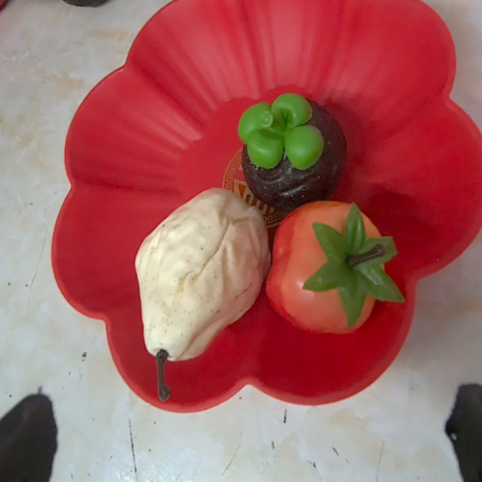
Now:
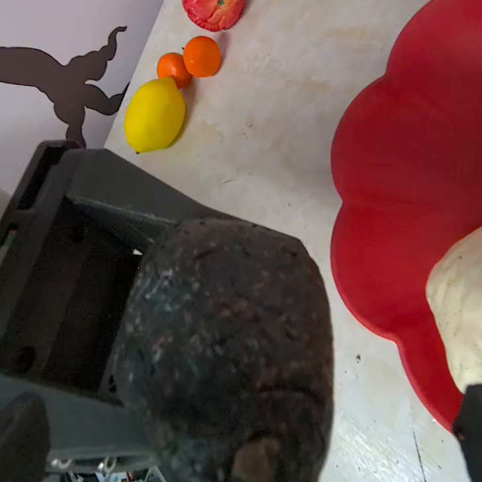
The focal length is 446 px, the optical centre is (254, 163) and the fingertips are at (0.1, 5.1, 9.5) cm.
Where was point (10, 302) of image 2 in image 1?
out of view
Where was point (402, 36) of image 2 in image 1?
[143, 30]
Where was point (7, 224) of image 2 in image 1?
out of view
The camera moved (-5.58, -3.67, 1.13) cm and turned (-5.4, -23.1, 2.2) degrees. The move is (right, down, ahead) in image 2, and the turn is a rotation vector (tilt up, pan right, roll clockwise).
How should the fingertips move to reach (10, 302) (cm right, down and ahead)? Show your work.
Match in image 1: out of view, so can't triangulate
Depth by eye ≈ 13.5 cm
Right of the camera ≈ -7.4 cm
Down from the camera ≈ 3.9 cm
From the fingertips = (right, down, depth) - fingertips = (-7.4, 3.9, 13.5) - (0.1, 5.1, 9.5) = (-7.5, -1.2, 4.0) cm
Between the fingers? no
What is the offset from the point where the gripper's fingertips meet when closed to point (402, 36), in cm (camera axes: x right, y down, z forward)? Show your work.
Match in image 1: (143, 30)
Lens distortion: small
With the camera's turn undone = (143, 30) rotated by (5.4, 23.1, -2.2) degrees = (319, -14)
Parallax in x = 319 - 402 = -83 px
Pixels from centre = 319 - 254 = 65 px
Depth = (focal length × move right - pixels from centre × move ahead) / parallax = (446 × (-5.58) - 65 × 1.13) / (-83) = (-2488.68 - 73.45) / (-83) = -2562.13 / (-83) = 30.9 cm
Right of the camera ≈ 10.2 cm
Down from the camera ≈ -8.2 cm
From the fingertips = (right, down, depth) - fingertips = (10.2, -8.2, 30.9) - (0.1, 5.1, 9.5) = (10.1, -13.3, 21.4) cm
Between the fingers? no
